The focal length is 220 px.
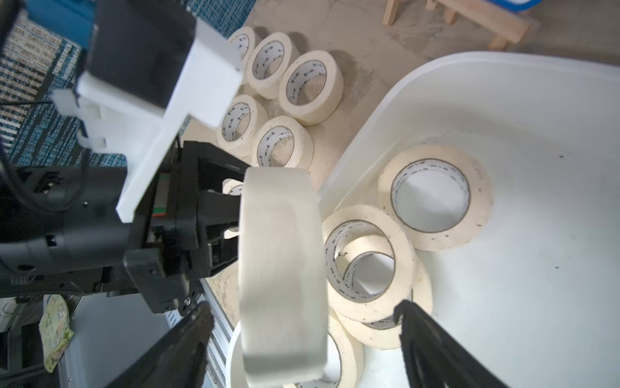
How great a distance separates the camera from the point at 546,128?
0.769 ft

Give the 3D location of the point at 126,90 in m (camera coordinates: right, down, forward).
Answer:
(-0.070, -0.037, 0.084)

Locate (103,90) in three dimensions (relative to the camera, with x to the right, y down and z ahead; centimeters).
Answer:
(-7.5, -3.5, 8.1)

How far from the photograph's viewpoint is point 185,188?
0.416ft

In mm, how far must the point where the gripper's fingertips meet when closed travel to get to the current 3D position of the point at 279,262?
25

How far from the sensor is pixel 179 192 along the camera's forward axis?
0.410 feet

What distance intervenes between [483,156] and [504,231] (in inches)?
3.35

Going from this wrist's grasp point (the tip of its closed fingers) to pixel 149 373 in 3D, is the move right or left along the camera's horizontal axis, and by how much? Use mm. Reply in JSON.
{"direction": "left", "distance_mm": 44}

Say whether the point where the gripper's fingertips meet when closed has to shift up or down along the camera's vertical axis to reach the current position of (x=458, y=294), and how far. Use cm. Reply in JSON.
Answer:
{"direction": "down", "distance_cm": 5.9}

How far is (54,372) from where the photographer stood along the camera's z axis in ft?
2.14

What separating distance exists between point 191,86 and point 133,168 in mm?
55

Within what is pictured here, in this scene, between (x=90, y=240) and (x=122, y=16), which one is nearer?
(x=122, y=16)

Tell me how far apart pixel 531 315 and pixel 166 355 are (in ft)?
1.04

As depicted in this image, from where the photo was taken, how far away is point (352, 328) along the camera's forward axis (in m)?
0.26

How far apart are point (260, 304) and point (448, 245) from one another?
22.3 cm

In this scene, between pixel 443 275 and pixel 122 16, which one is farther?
pixel 443 275

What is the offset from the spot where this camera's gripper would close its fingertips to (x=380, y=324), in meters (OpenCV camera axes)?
(0.088, 0.097, 0.166)

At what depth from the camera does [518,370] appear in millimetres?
216

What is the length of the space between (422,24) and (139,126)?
42.0 centimetres

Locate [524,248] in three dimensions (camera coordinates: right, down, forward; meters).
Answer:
(0.233, 0.056, 0.232)

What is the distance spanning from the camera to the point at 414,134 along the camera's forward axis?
0.31 meters

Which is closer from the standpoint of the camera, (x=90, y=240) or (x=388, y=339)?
(x=90, y=240)

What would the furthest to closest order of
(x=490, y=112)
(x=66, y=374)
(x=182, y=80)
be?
(x=66, y=374) > (x=490, y=112) > (x=182, y=80)

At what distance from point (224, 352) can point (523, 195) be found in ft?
1.62

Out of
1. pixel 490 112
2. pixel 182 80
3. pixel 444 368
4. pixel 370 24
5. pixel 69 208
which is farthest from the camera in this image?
pixel 370 24

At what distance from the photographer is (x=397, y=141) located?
308 mm

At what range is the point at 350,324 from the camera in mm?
263
